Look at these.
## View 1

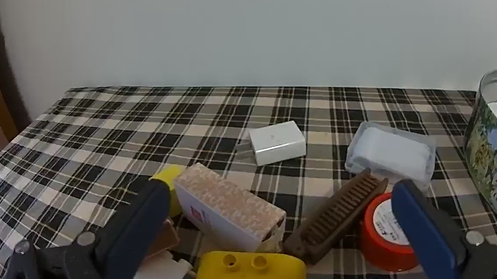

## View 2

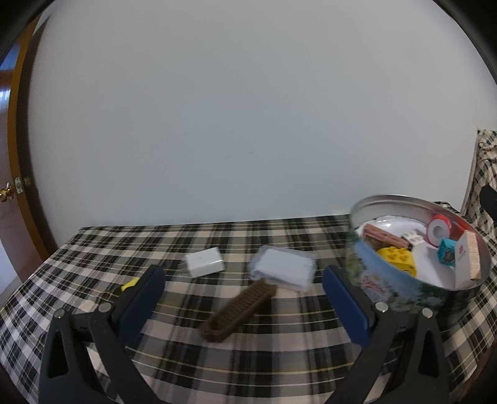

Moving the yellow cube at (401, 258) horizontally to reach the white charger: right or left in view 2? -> left
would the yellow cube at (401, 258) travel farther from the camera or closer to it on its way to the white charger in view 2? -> farther
